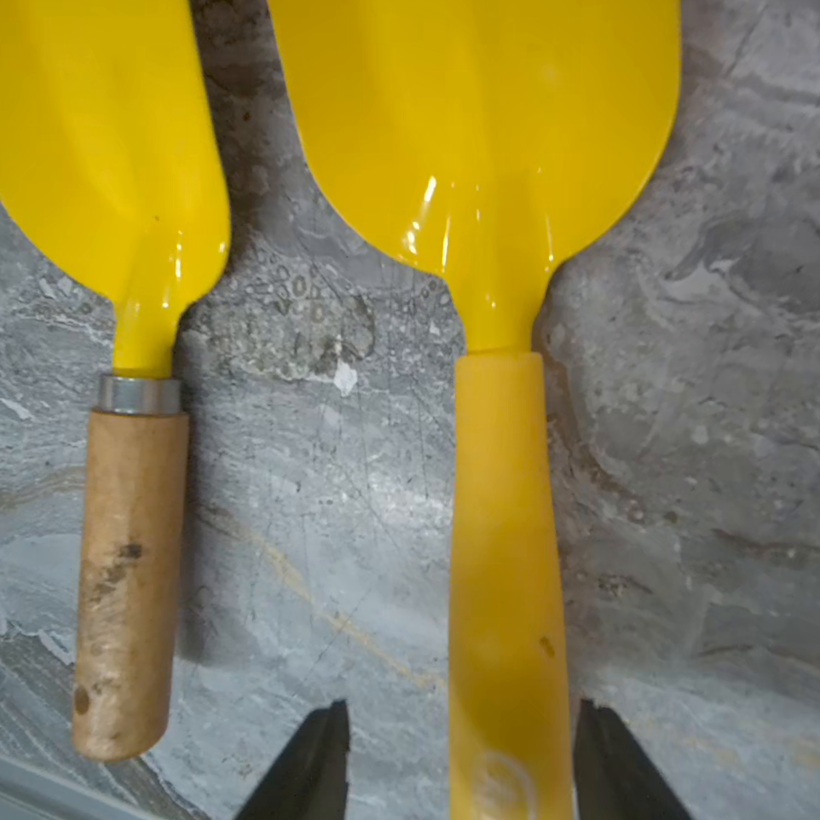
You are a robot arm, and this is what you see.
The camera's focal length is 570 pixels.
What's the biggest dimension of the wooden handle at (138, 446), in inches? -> 3.2 in.
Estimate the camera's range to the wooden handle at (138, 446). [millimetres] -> 136 mm.
